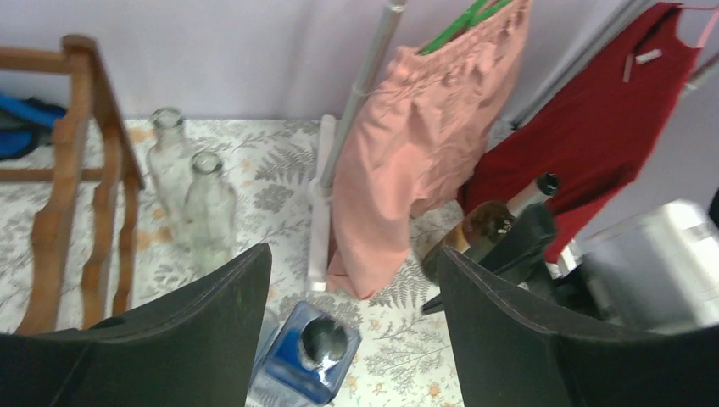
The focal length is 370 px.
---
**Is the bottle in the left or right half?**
left

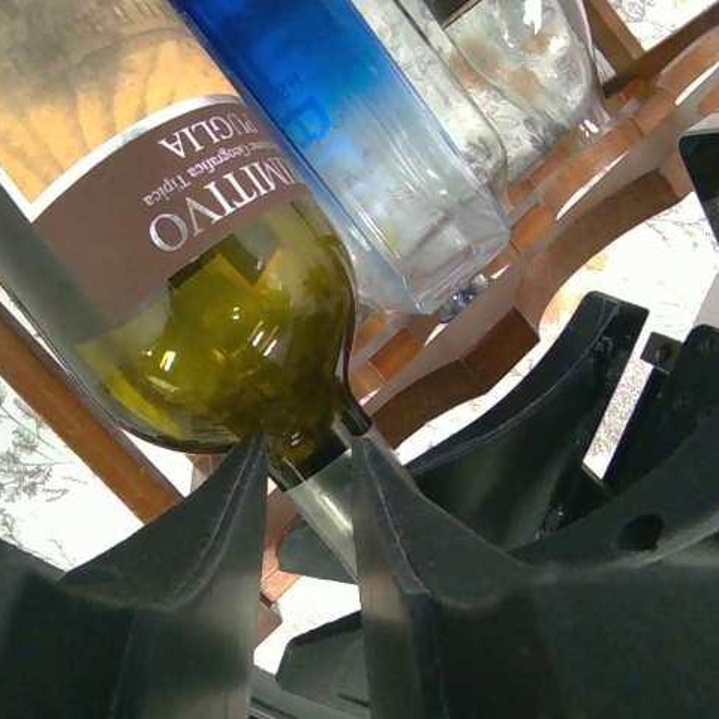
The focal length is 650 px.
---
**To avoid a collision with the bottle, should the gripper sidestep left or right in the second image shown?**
right

